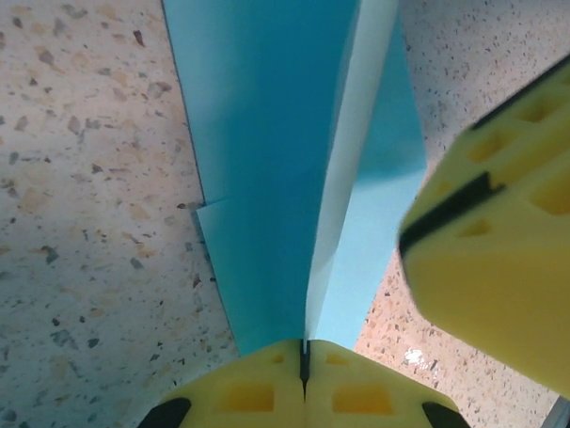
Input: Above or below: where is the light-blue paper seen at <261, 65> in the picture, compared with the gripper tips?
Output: above
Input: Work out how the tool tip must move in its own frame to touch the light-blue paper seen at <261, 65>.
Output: left by 1.3 cm; up by 6.6 cm; forward by 4.7 cm
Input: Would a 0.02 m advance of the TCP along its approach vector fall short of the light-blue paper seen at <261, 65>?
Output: yes
